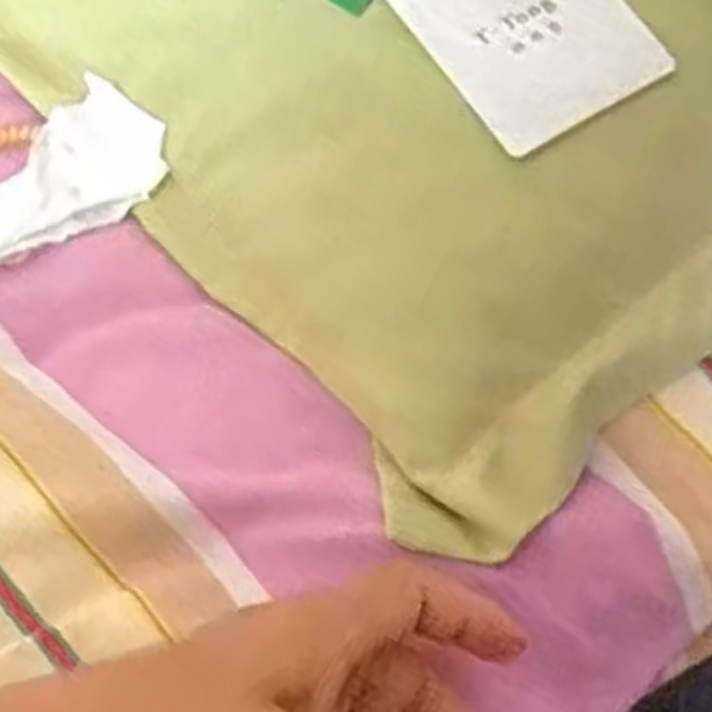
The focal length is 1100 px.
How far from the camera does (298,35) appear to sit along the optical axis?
408 millimetres

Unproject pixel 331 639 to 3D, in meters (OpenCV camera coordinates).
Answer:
(-0.006, 0.069, 0.268)

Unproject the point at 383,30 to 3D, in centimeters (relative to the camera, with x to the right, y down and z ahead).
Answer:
(1.0, -11.7, 39.6)

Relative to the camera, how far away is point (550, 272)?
1.181 feet

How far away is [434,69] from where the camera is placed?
381mm

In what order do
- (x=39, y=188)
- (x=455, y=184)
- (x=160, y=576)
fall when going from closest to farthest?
(x=160, y=576)
(x=455, y=184)
(x=39, y=188)

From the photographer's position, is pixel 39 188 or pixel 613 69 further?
pixel 39 188

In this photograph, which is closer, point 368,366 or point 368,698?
point 368,698

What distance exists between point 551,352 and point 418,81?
0.345 feet

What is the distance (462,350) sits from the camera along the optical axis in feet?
1.17

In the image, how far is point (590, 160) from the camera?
14.31 inches

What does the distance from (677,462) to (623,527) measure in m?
0.03

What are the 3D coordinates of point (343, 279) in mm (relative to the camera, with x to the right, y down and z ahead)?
(-4, -26, 368)

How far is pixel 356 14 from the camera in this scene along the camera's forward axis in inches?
15.88

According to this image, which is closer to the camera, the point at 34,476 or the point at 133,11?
the point at 34,476

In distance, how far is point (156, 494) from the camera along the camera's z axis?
336mm

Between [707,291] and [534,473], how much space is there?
3.55 inches

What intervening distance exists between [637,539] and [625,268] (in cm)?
9.0

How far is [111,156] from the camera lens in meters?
0.46

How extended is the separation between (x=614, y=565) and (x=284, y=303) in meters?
0.14

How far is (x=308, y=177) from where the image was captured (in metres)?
0.39

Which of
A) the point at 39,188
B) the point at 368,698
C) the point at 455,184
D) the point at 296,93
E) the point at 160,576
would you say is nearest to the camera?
the point at 368,698

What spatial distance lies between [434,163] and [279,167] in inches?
2.45
